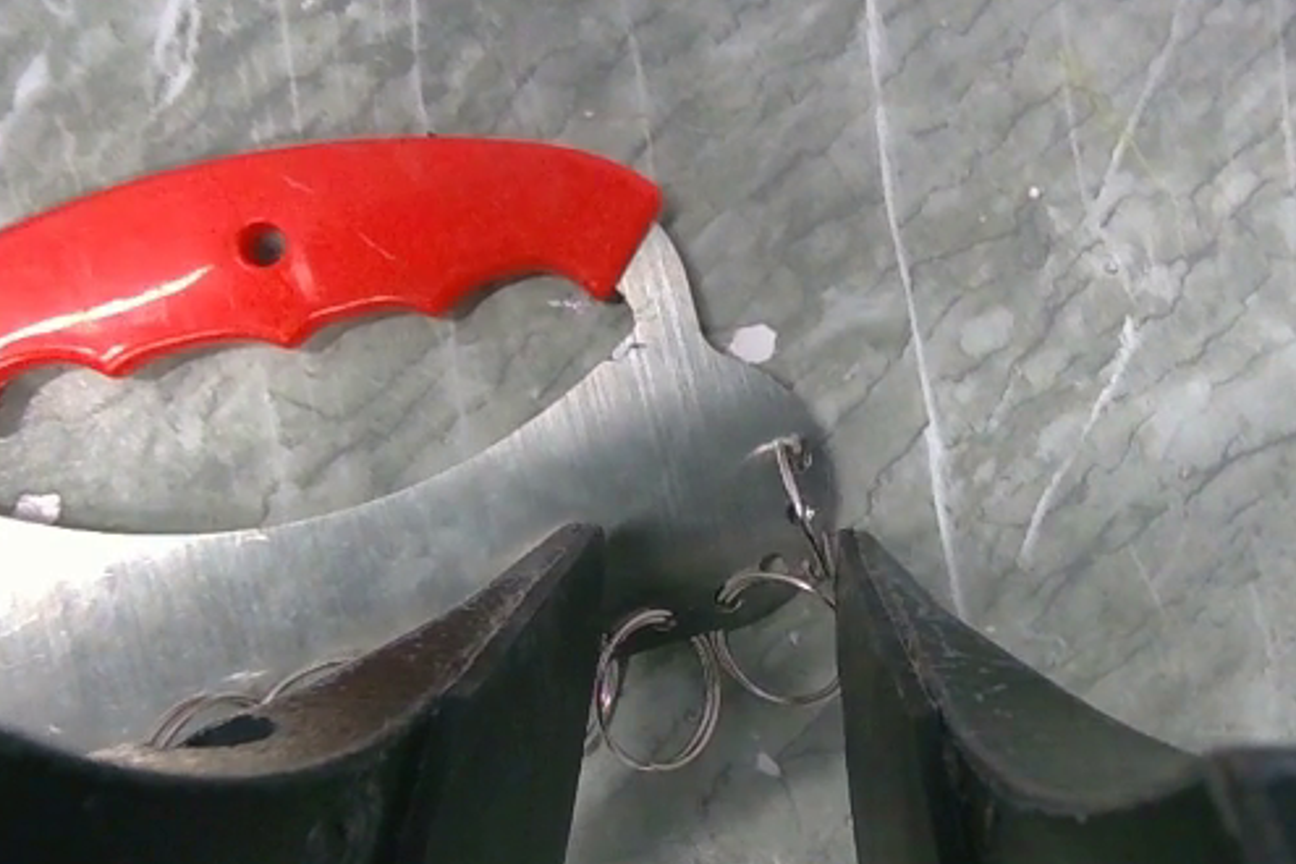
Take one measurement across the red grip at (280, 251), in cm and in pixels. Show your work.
True size ≈ 2.9 cm
Opposite edges: (260, 153), (300, 342)
Size in the image = √((300 − 260)² + (342 − 153)²) = 193 px
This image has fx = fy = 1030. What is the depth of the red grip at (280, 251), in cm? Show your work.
Depth = focal length × true size / size in the image = 1030 × 2.9 / 193 = 15.5 cm
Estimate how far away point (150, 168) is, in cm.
15.5
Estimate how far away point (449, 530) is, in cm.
16.0
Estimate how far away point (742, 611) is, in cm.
16.6
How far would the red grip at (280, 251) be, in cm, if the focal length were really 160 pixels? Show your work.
Depth = focal length × true size / size in the image = 160 × 2.9 / 193 = 2.4 cm
